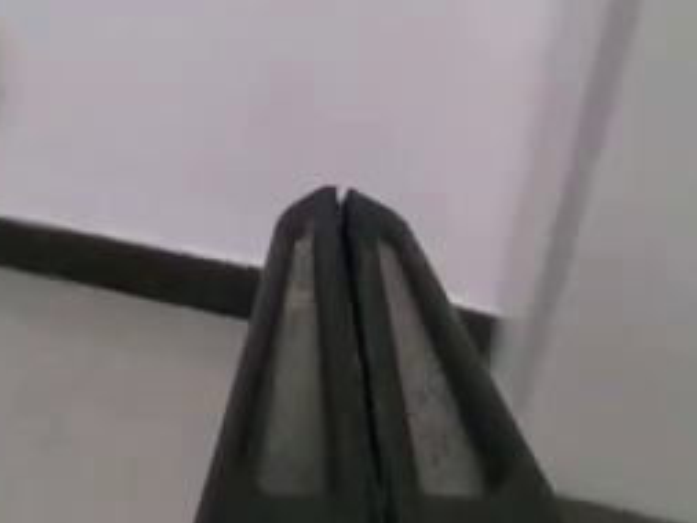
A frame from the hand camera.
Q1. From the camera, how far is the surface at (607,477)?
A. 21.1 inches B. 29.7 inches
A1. A

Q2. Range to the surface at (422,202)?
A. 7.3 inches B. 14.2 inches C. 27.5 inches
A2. C

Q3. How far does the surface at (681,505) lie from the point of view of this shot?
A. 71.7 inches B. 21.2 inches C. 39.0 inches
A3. B

